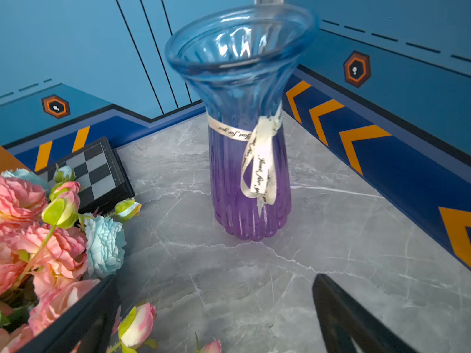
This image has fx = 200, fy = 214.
Q: How far does the hand need to go straight ahead to be even with the pale blue blooms at 104,241, in mm?
A: 103
Q: Align with the pale blue blooms at 104,241: left or right?
A: left
